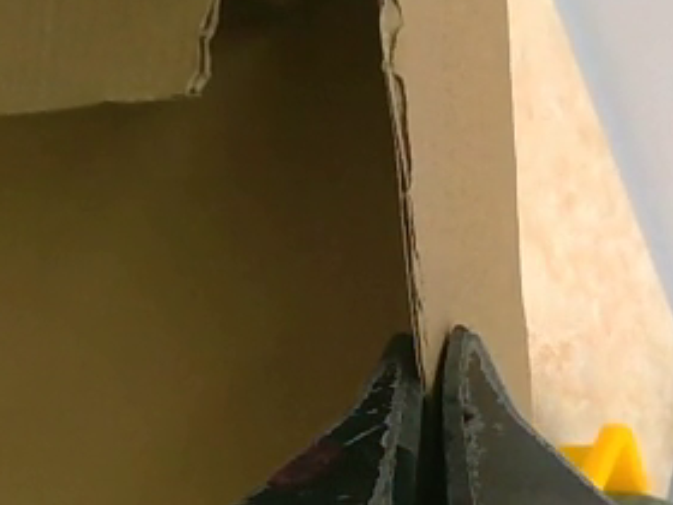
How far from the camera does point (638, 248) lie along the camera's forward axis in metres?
0.70

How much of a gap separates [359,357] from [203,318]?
4.4cm

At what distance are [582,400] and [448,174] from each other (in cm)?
49.9

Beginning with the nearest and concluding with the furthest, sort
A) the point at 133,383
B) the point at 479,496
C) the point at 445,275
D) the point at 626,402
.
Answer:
the point at 479,496 → the point at 445,275 → the point at 133,383 → the point at 626,402

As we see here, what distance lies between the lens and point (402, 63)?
13.0cm

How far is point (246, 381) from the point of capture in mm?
221

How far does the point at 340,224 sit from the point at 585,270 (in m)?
0.44

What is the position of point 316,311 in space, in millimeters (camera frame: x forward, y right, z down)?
(212, -4, 13)

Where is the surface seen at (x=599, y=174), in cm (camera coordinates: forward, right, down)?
(64.6, 18.5, -5.5)

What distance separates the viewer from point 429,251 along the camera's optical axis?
13.6cm

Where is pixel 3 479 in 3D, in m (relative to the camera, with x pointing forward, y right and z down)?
(0.248, -0.082, 0.057)

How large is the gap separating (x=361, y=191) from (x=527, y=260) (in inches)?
14.39

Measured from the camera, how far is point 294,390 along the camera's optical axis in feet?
0.70

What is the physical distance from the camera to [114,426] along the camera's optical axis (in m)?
0.24

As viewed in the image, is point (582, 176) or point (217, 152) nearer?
point (217, 152)

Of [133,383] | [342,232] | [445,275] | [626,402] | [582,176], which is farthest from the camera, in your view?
[626,402]

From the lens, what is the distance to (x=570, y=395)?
59.7 cm

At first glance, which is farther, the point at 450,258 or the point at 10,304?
the point at 10,304

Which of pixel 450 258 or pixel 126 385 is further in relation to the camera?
pixel 126 385

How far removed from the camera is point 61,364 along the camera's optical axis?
244mm

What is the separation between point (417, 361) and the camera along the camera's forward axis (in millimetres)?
128

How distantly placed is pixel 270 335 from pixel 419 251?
9.3 cm

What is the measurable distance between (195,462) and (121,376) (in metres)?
0.03
